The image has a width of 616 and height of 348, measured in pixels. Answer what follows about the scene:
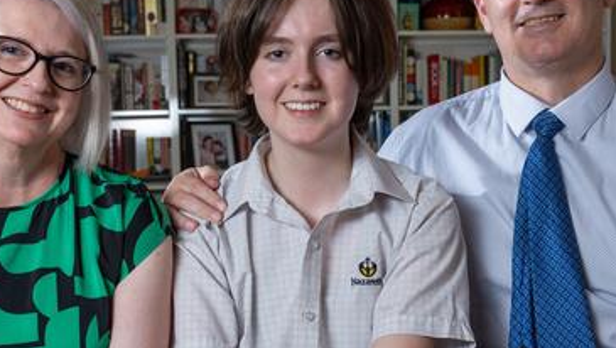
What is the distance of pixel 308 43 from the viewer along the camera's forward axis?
1452 mm

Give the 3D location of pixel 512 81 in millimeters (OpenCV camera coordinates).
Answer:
(382, -172, 1784)

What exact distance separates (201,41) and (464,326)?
3.77 meters

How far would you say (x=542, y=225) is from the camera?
1.60m

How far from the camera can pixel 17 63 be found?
1.42 metres

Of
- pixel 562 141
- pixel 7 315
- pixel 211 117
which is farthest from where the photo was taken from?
pixel 211 117

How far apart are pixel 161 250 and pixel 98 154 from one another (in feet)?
0.65

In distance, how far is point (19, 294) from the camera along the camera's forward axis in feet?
4.64

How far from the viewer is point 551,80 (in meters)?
1.74

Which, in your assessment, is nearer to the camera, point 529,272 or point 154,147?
point 529,272

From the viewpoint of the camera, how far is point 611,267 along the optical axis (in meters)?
1.61

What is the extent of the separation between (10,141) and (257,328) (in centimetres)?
46

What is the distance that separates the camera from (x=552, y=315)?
5.08 ft

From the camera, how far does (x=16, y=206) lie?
147 centimetres

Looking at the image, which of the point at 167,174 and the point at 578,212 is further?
the point at 167,174

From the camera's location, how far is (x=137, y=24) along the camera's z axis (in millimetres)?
4950

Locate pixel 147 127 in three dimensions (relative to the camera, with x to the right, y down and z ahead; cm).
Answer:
(-85, -25, 512)

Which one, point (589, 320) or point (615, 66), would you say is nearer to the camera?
point (589, 320)

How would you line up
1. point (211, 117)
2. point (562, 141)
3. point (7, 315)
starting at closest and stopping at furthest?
point (7, 315) < point (562, 141) < point (211, 117)

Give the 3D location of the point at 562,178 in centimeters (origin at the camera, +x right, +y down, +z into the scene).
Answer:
(44, 1, 165)

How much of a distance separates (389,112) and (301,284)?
140 inches

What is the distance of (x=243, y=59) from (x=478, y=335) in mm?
615

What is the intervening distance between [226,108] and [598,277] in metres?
3.54
